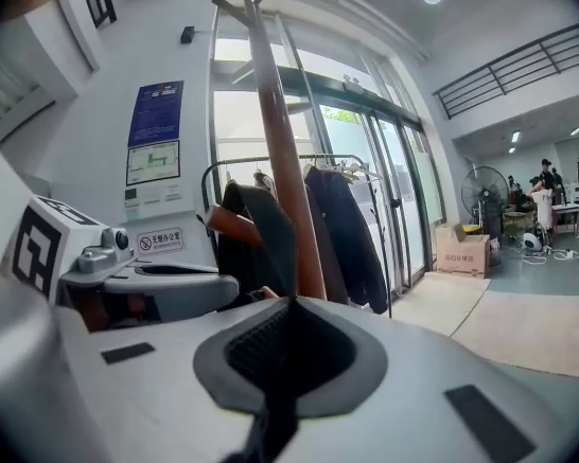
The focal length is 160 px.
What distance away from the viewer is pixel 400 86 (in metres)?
2.14

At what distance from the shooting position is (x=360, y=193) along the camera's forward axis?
1310 mm

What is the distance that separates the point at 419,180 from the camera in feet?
6.09

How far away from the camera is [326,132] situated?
4.346 ft

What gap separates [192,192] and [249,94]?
1.15 m

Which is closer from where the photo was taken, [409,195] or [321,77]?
[321,77]

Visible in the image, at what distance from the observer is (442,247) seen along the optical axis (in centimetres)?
172.5

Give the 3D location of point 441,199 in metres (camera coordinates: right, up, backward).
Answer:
(2.800, 0.546, -2.216)

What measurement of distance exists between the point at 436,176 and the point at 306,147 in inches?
106.97

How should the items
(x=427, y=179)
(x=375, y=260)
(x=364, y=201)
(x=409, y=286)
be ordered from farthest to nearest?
(x=427, y=179) > (x=409, y=286) > (x=364, y=201) > (x=375, y=260)

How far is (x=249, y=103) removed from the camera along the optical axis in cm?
115.2

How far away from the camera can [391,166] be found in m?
1.62

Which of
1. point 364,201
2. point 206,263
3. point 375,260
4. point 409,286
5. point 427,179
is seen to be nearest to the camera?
point 375,260

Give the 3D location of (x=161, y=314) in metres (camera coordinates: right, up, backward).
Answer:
(-0.086, -0.056, -0.086)

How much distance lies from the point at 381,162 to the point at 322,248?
1.58m

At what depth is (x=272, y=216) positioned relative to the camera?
4.52 inches

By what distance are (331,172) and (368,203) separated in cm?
76.4

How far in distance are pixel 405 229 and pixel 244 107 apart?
2.13 metres

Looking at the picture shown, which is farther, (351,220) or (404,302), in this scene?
(404,302)

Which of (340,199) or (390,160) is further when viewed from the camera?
(390,160)

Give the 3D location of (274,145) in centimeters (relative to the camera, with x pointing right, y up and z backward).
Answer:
(-1.7, 9.3, -15.9)

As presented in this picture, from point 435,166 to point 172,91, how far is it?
3.76m

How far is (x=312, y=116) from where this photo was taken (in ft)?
4.19
